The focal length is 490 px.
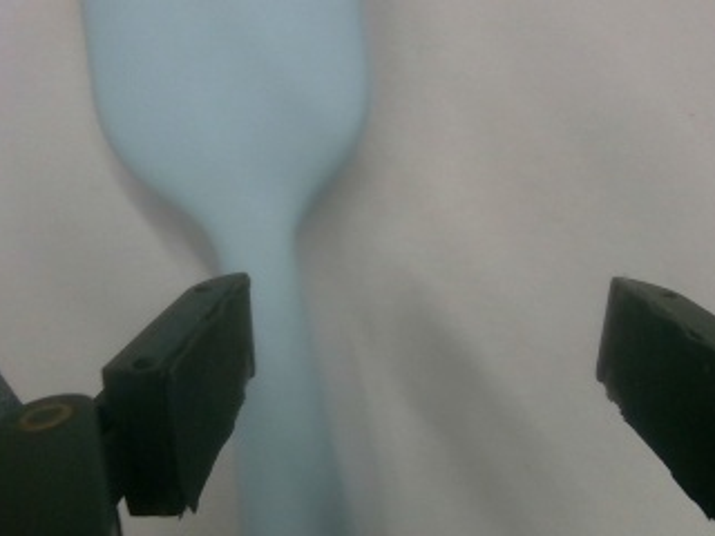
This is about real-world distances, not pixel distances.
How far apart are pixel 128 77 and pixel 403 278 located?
97 millimetres

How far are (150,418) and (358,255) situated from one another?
9.9cm

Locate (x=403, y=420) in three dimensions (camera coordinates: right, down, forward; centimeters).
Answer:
(1.5, 4.8, 15.2)

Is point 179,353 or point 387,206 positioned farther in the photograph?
point 387,206

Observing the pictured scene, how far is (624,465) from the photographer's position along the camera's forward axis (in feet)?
0.489

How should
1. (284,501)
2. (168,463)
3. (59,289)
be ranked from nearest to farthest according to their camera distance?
(168,463), (284,501), (59,289)

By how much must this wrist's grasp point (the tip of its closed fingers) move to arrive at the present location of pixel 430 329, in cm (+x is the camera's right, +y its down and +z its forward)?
(0.9, 1.3, 4.3)

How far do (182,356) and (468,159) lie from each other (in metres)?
0.122

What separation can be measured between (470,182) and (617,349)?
0.281ft

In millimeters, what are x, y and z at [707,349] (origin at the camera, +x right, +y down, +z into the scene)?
(51, 12, 68)

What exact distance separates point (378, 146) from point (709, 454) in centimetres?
12.4

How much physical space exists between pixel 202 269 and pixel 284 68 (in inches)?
2.67

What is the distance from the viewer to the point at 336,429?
150 millimetres

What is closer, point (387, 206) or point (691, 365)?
point (691, 365)

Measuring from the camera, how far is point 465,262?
157mm

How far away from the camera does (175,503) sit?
0.220 feet

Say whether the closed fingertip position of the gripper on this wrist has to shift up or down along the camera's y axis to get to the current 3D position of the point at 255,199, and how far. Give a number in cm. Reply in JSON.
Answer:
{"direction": "up", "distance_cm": 2.5}

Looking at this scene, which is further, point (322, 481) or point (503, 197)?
point (503, 197)

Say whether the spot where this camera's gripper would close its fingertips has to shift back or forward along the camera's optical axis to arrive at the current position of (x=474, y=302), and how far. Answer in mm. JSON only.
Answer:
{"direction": "forward", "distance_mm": 44}

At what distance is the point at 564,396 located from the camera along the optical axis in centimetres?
15.2

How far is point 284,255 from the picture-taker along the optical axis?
0.454ft

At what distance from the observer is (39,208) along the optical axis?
159 millimetres

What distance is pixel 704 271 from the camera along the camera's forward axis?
158mm

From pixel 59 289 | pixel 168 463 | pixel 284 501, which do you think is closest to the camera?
pixel 168 463

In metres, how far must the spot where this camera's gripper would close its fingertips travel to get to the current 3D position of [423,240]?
0.049

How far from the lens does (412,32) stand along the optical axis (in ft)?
0.547

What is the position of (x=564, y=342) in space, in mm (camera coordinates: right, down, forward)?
(67, 24, 154)
